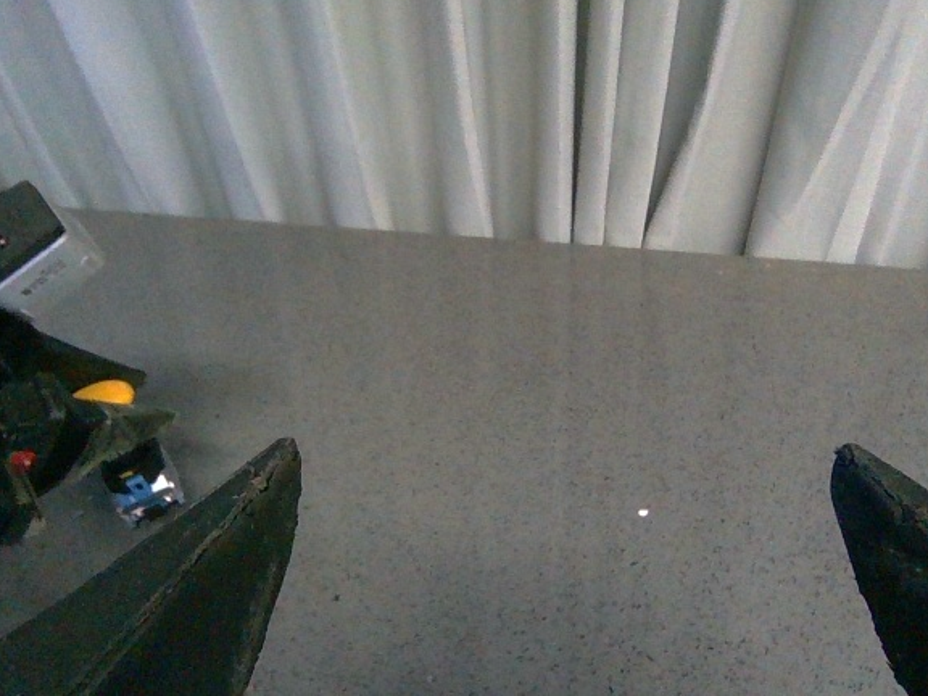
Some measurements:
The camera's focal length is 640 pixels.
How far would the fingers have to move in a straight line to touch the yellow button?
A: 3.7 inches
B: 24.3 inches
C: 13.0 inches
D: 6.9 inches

C

